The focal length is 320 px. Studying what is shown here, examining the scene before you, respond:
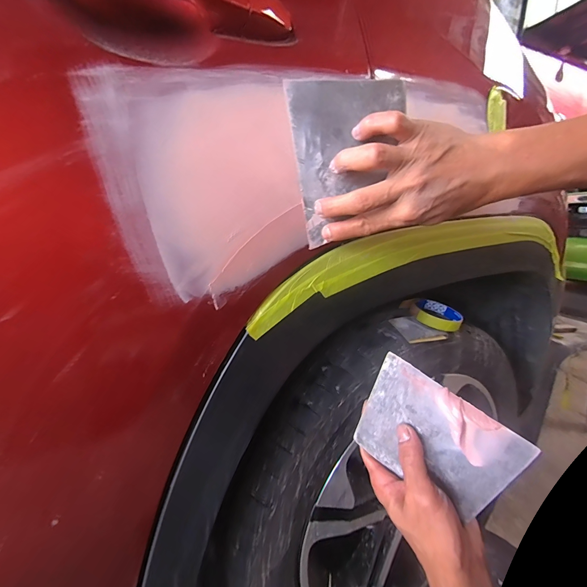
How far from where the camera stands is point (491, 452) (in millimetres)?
280

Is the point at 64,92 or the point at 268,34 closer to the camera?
the point at 64,92

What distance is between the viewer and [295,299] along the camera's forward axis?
331 millimetres

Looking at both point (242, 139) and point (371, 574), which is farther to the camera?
point (371, 574)

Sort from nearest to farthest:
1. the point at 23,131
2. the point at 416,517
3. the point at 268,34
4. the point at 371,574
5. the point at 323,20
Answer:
the point at 23,131 → the point at 416,517 → the point at 268,34 → the point at 323,20 → the point at 371,574

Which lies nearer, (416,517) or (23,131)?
(23,131)

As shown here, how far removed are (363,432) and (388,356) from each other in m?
0.083

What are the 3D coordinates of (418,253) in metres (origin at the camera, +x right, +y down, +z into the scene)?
(0.161, -0.051, 0.405)

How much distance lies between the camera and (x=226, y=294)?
0.293 metres

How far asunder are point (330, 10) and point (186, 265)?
1.091 ft

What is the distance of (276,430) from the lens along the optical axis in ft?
1.476

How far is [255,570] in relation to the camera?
1.406 feet

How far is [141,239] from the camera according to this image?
25.1 centimetres

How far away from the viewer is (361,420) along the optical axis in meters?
0.329

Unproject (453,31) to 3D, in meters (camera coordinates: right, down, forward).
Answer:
(0.271, -0.444, 0.535)

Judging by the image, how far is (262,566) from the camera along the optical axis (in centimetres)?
42.9

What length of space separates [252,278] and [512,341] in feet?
2.393

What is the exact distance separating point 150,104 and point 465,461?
40.2cm

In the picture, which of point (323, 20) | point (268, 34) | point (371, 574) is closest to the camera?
point (268, 34)

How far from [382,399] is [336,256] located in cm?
15.8

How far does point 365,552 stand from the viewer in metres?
0.586

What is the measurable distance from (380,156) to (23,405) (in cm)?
95.2

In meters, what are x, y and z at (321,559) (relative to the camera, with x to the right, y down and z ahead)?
(0.050, 0.470, 0.557)
